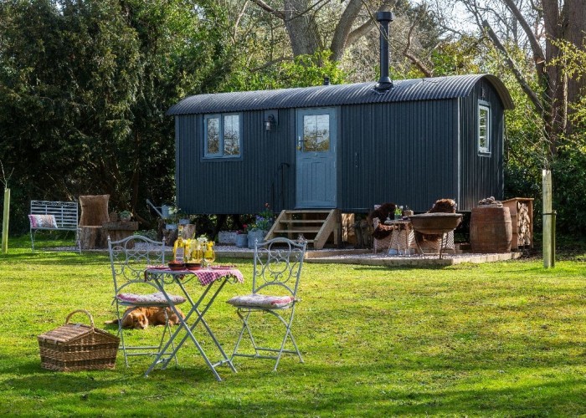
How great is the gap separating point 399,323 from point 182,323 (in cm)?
261

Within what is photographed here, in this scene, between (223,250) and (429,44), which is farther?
(429,44)

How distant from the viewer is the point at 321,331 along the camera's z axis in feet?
24.4

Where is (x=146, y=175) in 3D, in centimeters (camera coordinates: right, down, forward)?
(-328, -76, 2136)

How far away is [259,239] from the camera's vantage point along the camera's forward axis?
650 inches

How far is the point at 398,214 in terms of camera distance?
48.6 feet

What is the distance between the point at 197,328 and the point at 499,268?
6.40 meters

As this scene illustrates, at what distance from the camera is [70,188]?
21.4 meters

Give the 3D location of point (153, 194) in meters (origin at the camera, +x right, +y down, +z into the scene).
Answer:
(-3.18, -0.33, 21.67)

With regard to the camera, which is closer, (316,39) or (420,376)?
(420,376)

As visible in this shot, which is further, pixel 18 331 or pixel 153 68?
pixel 153 68

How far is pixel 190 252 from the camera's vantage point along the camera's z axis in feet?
19.0

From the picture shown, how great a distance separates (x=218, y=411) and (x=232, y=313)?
343cm

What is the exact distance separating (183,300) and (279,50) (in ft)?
85.5

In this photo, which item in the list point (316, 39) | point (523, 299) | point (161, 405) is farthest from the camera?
point (316, 39)

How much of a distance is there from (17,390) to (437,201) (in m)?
10.7

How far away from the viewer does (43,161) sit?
65.2 ft

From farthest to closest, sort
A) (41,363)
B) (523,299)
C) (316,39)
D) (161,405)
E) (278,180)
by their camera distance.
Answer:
(316,39), (278,180), (523,299), (41,363), (161,405)

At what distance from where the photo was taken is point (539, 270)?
12.3 meters

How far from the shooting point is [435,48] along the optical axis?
24.7m

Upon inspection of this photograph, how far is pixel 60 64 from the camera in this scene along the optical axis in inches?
771

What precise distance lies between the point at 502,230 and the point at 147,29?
9.71 m

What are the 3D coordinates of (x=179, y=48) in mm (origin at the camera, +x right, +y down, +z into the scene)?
(-2592, -3682, 21719)
